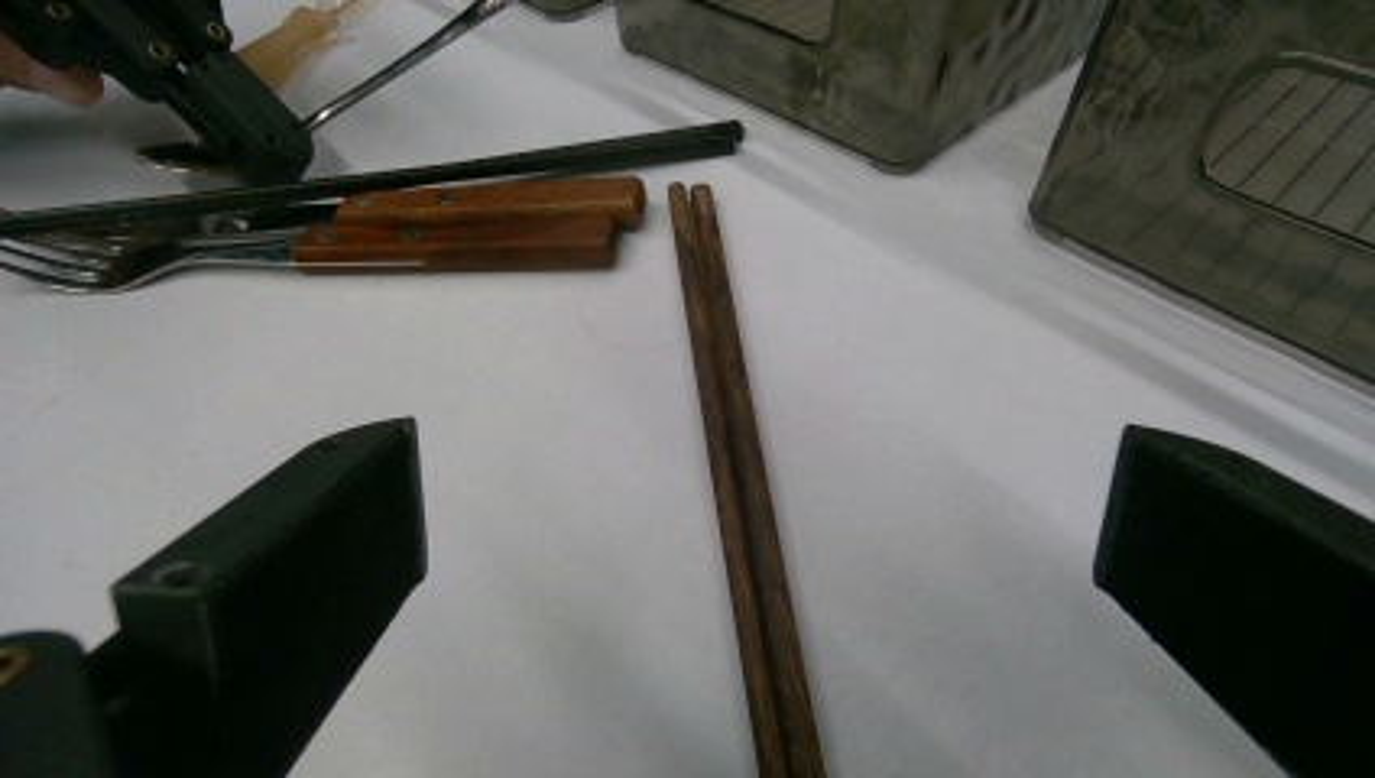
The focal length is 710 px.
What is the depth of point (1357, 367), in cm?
16.5
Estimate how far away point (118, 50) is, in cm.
20.6
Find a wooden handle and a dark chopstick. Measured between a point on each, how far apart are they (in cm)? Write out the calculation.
Wooden handle: at (559, 196), depth ≈ 21.4 cm
Dark chopstick: at (766, 624), depth ≈ 13.7 cm
Difference across the image ≈ 11.8 cm
Depth difference = 21.4 - 13.7 = 7.7 cm
Straight-line distance = √(difference across the image² + depth difference²) = √(11.8² + 7.7²) = 14.1 cm
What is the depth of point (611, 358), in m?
0.187
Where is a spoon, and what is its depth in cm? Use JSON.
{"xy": [189, 157], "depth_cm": 25.9}
